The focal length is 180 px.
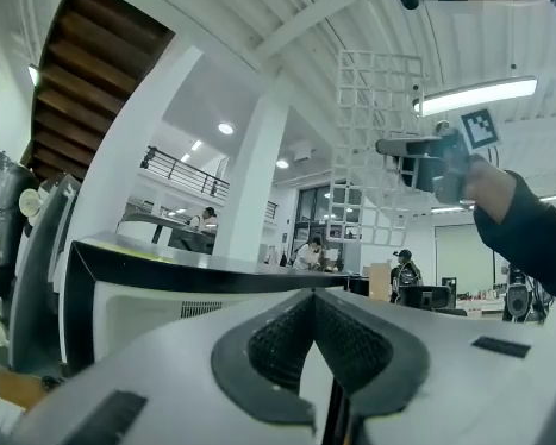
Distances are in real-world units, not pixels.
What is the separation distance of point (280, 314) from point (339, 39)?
183.7cm

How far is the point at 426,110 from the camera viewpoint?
3.456 feet

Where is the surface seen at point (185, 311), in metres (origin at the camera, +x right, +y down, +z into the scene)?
(-0.188, 0.178, 0.336)

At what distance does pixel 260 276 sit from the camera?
0.684 feet

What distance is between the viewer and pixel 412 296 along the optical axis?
0.938 m

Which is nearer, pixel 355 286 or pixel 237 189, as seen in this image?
pixel 355 286

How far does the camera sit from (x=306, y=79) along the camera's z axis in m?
1.468

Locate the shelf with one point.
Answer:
(378, 156)

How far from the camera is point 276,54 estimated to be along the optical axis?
1265mm

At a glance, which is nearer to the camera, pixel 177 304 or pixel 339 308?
pixel 339 308

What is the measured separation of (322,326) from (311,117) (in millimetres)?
2094

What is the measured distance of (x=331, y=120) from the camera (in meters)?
1.974

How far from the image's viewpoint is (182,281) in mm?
149

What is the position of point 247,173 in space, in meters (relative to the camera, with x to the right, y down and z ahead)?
(-0.216, -0.333, 1.198)

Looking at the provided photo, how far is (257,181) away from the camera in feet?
4.080

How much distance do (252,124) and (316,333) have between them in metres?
1.591

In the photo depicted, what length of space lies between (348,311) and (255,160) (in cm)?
126.7

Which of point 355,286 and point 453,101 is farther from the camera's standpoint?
point 453,101
